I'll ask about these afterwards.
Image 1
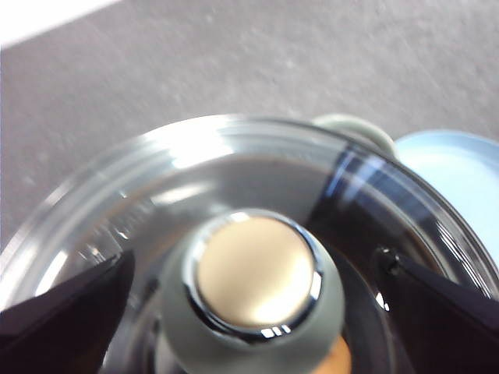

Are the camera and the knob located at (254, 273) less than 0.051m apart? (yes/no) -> no
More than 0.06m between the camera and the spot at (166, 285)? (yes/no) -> yes
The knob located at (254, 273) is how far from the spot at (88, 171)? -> 0.137m
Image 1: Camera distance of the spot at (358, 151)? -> 0.223m
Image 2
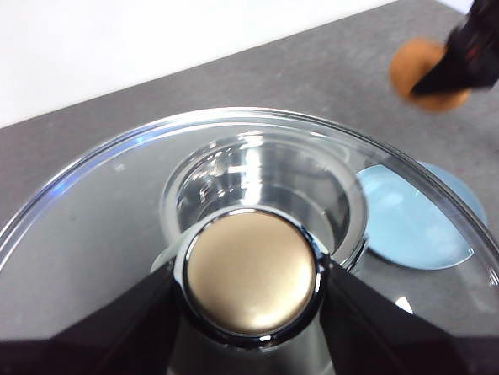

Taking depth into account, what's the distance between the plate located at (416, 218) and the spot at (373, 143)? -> 0.436m
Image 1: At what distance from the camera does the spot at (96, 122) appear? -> 0.408m
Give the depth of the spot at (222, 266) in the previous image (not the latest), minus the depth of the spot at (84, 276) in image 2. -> -0.406m
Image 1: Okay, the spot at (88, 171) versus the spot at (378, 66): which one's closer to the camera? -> the spot at (88, 171)
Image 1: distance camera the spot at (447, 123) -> 0.420m
